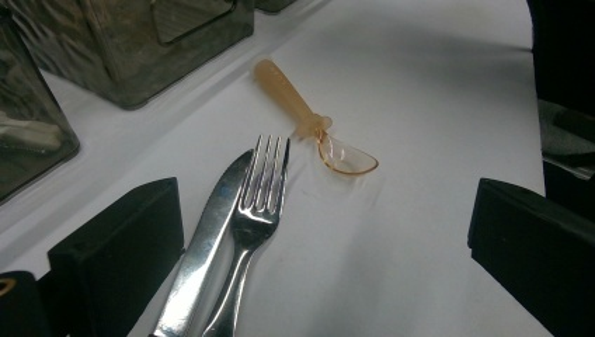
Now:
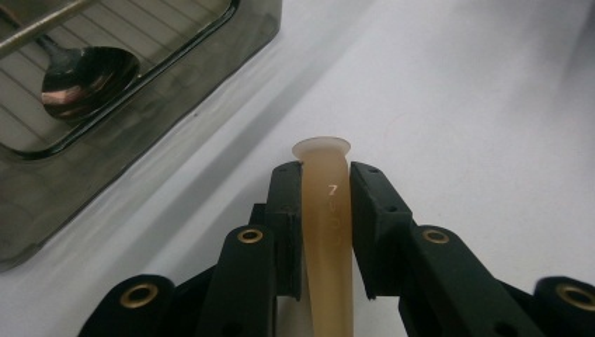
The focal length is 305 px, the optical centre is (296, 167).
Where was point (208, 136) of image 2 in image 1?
[221, 69]
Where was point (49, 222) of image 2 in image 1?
[153, 88]
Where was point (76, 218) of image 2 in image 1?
[161, 95]
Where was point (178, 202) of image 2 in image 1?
[210, 90]
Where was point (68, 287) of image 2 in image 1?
[161, 116]
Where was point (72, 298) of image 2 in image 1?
[164, 119]
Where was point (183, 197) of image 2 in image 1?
[212, 88]
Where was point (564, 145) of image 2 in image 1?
[405, 69]
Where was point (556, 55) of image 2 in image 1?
[401, 39]
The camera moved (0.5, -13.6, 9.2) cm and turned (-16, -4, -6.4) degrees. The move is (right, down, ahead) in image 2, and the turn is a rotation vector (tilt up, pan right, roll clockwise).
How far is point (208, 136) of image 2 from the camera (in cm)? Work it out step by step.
Match in image 1: (221, 69)
Lens distortion: small
Corrected for the turn = (221, 69) rotated by (16, 4, 6.4) degrees = (252, -43)
Disparity in y = -43 - 136 = -179 px
Pixels from centre = -43 - 167 = -210 px
Depth = (focal length * move down - pixels from centre * move ahead) / disparity = (305 * (-13.6) - (-210) * 9.2) / (-179) = (-4148 - (-1932)) / (-179) = -2216 / (-179) = 12.4 cm
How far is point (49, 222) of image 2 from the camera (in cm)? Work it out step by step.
Match in image 1: (153, 88)
Lens distortion: small
Corrected for the turn = (153, 88) rotated by (16, 4, 6.4) degrees = (177, -25)
Disparity in y = -25 - 222 = -247 px
Pixels from centre = -25 - 167 = -192 px
Depth = (focal length * move down - pixels from centre * move ahead) / disparity = (305 * (-13.6) - (-192) * 9.2) / (-247) = (-4148 - (-1766.4)) / (-247) = -2381.6 / (-247) = 9.6 cm
